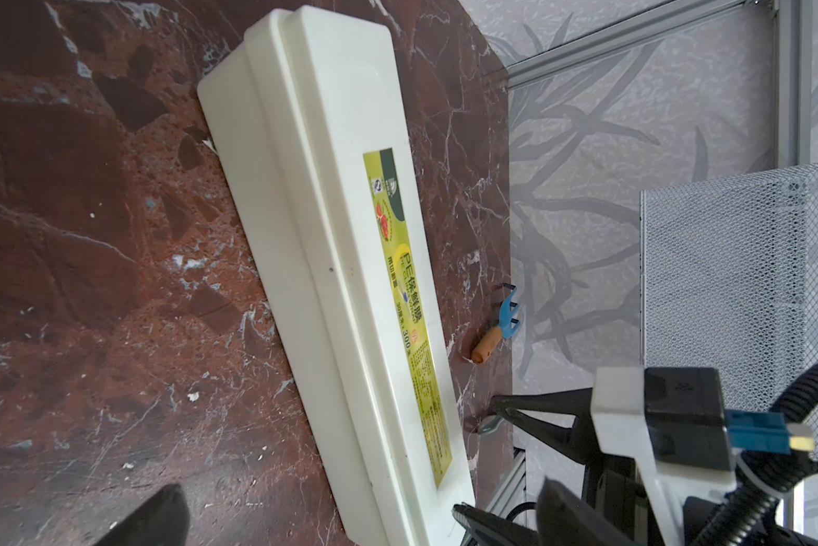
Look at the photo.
How far apart sideways are the gripper tips and the yellow-green label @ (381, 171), and in what direction? Report lengths in inches.
0.5 right

remaining end effector advance to the yellow-green label? Report lengths in inches. Leave out the unit.
5.4

To aim straight at the yellow-green label, how far up or down in the gripper's frame should the gripper travel? Report lengths in inches.
2.4 up

